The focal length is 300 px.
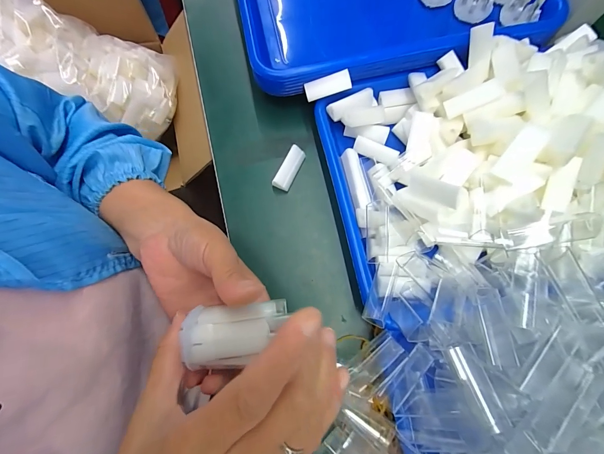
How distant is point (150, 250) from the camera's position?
225 millimetres

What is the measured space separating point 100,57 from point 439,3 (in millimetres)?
508

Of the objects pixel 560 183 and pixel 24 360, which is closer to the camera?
pixel 24 360

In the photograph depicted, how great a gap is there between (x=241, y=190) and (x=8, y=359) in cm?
20.8

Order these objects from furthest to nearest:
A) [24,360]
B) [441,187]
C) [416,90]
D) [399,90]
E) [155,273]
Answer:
1. [399,90]
2. [416,90]
3. [441,187]
4. [155,273]
5. [24,360]

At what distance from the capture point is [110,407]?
0.21 meters

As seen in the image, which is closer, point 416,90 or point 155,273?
point 155,273

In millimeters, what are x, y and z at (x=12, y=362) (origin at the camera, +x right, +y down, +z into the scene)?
(-164, 77, 172)

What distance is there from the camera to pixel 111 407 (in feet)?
0.70

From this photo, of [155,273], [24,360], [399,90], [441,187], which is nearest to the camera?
[24,360]

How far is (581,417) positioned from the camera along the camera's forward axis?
202 millimetres

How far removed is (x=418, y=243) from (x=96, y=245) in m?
0.26

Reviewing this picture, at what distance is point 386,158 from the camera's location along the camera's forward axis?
30.0cm

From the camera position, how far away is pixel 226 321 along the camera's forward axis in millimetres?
185

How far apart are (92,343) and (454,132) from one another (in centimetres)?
33.4

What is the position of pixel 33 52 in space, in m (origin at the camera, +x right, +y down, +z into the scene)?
(-0.391, -0.255, 0.443)

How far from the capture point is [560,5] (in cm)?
31.0

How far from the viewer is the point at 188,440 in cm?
13.1

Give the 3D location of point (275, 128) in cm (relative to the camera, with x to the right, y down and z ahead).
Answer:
(-3.0, -11.2, 34.5)

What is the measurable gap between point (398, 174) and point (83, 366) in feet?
0.95

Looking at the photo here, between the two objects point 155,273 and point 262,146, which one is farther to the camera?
point 262,146

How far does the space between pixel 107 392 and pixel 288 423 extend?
0.15 metres

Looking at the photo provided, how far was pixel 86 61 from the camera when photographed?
1.563 feet
